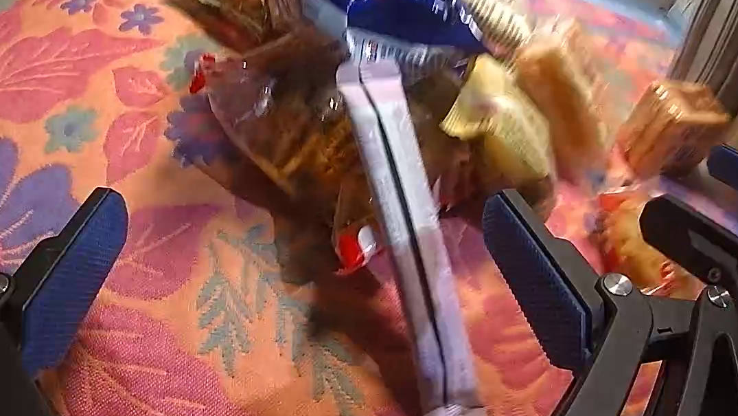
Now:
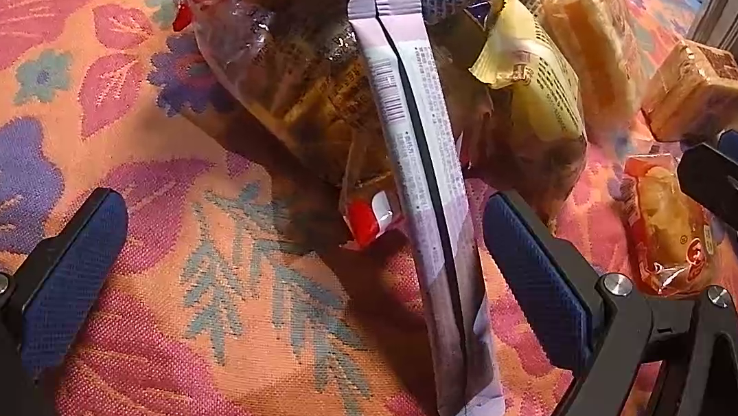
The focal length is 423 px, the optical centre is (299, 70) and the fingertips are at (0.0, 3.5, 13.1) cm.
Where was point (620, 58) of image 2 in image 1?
[590, 104]
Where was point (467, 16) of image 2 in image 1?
[444, 75]
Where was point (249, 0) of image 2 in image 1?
[254, 67]
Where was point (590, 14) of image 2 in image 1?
[558, 66]
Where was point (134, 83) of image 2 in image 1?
[153, 137]
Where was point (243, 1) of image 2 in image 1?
[249, 69]
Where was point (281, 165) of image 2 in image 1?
[282, 209]
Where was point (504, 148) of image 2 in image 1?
[479, 189]
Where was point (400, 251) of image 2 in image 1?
[385, 282]
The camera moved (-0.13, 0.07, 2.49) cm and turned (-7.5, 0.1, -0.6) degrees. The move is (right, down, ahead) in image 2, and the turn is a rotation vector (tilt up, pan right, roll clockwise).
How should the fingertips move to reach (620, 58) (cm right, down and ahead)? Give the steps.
Same point in image 1: (590, 104)
Lens distortion: too large to triangulate
Estimated depth: about 15.7 cm
Right of the camera: about 15.1 cm
Down from the camera: about -0.6 cm
From the fingertips = (right, down, depth) - fingertips = (15.1, -0.6, 15.7) - (0.0, 3.5, 13.1) = (15.1, -4.1, 2.6) cm
Is that point where the fingertips would close? no
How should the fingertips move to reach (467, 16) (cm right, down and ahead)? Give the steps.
Same point in image 1: (444, 75)
Lens distortion: too large to triangulate
Estimated depth: about 13.6 cm
Right of the camera: about 5.8 cm
Down from the camera: about -1.9 cm
From the fingertips = (right, down, depth) - fingertips = (5.8, -1.9, 13.6) - (0.0, 3.5, 13.1) = (5.8, -5.4, 0.5) cm
Is that point where the fingertips would close? no
